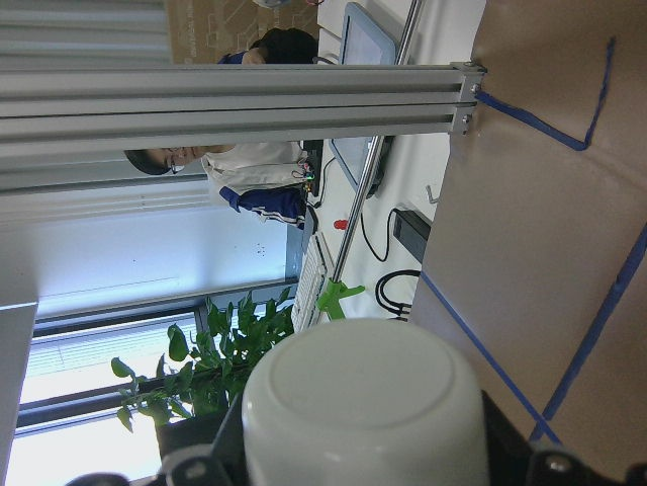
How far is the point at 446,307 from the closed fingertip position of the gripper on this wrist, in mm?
444

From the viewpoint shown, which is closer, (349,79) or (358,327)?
(358,327)

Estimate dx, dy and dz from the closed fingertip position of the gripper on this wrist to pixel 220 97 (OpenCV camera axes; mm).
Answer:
(-97, -176, 225)

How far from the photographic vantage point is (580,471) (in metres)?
0.10

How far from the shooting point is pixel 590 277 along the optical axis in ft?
1.24

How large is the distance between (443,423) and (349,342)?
3.4 cm

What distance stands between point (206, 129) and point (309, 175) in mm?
817

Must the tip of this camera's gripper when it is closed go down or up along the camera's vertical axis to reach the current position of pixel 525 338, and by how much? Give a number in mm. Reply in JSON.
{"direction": "down", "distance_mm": 35}

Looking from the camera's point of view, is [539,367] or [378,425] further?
[539,367]

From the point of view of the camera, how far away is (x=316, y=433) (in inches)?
3.80

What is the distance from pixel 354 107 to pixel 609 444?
0.36 metres

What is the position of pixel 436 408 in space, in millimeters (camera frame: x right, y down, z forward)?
(24, 36, 102)

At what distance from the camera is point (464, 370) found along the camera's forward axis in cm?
11.4

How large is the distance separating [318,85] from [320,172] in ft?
2.50

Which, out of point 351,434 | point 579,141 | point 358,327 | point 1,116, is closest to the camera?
point 351,434

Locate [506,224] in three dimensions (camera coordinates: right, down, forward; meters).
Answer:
(0.178, -0.018, 0.461)

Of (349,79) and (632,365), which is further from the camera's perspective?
(349,79)

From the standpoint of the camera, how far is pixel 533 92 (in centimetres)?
40.8

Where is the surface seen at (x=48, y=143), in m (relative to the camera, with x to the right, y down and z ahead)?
(-0.211, -0.076, 0.356)

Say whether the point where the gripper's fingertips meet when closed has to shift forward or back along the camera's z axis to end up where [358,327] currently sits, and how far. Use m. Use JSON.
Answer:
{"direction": "back", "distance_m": 0.028}

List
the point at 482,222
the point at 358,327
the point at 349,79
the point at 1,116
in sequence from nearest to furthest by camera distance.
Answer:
the point at 358,327 < the point at 1,116 < the point at 349,79 < the point at 482,222

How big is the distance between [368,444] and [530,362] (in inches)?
16.36

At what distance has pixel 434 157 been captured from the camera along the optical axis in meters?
0.70

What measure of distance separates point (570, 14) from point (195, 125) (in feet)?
1.01

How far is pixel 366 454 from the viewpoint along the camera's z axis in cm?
9.3

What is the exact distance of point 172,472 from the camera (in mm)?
106

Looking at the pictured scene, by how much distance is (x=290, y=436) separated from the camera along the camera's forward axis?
99 mm
